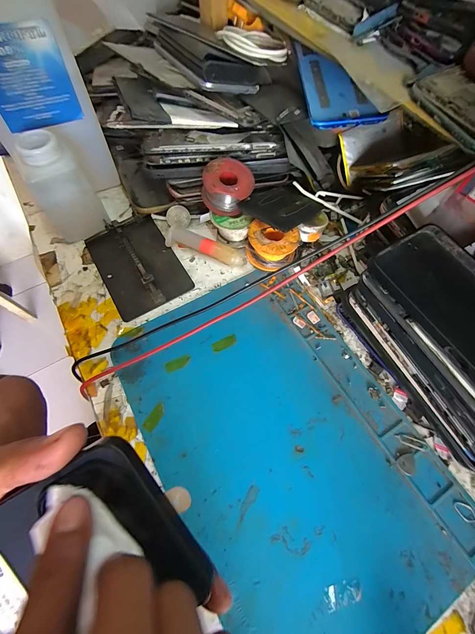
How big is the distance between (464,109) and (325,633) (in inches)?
13.74

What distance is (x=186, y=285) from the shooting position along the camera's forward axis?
0.299 m

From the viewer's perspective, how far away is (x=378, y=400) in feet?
0.824

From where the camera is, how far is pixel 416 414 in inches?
9.73

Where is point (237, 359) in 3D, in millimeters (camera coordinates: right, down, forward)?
(0, 39, 265)

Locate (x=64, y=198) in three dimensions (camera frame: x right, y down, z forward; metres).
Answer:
(-0.168, -0.116, 0.277)

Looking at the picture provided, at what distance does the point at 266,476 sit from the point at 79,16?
0.641 m

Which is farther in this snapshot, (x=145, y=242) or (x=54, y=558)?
(x=145, y=242)

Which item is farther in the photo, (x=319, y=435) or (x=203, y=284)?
(x=203, y=284)

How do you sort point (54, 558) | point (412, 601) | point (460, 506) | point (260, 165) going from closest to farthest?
1. point (54, 558)
2. point (412, 601)
3. point (460, 506)
4. point (260, 165)

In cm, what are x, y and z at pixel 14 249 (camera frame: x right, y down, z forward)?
(-109.1, -33.2, 139.3)

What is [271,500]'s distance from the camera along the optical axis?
0.714 feet

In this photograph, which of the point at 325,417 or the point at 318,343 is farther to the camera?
the point at 318,343

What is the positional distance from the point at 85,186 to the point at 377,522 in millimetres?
383

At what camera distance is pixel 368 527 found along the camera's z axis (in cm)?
21.2

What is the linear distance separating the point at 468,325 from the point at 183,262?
263mm

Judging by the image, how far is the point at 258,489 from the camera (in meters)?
0.221

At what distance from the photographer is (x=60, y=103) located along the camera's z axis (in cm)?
27.1

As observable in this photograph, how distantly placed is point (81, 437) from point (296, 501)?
179 mm

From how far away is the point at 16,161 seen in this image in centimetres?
25.1

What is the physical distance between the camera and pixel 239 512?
0.701ft

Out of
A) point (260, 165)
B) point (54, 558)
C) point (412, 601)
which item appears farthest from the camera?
point (260, 165)

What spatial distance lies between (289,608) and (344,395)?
15.2cm
